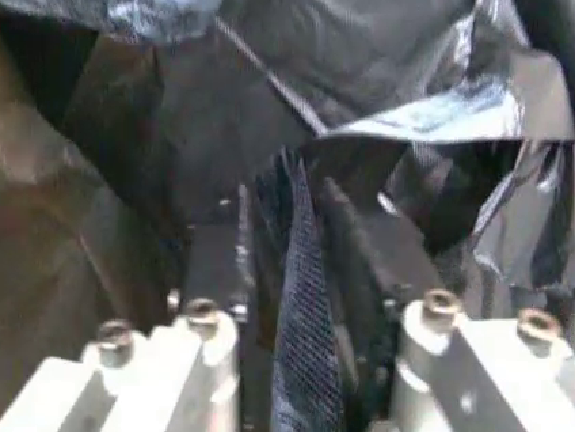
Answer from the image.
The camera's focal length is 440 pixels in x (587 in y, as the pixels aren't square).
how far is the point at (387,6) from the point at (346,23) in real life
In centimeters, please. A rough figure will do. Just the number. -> 2
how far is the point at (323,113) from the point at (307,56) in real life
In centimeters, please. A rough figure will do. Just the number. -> 2
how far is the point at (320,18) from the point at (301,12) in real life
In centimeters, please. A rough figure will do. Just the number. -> 1
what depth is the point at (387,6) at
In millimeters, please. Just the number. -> 207
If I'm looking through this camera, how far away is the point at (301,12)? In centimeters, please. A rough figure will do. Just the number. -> 21
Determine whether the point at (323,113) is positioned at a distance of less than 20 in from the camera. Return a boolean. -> True
